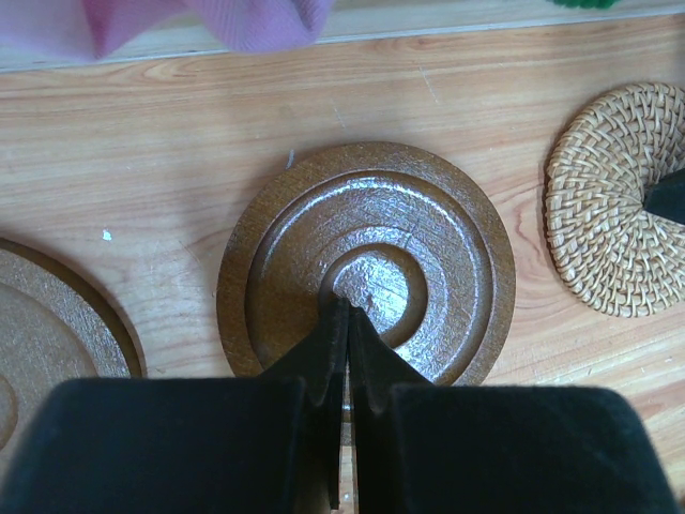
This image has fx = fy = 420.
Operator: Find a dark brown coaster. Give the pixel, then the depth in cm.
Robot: 429,224, 14.8 cm
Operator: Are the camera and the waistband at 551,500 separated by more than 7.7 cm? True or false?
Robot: I'd need a view that shows the waistband, and this one doesn't.
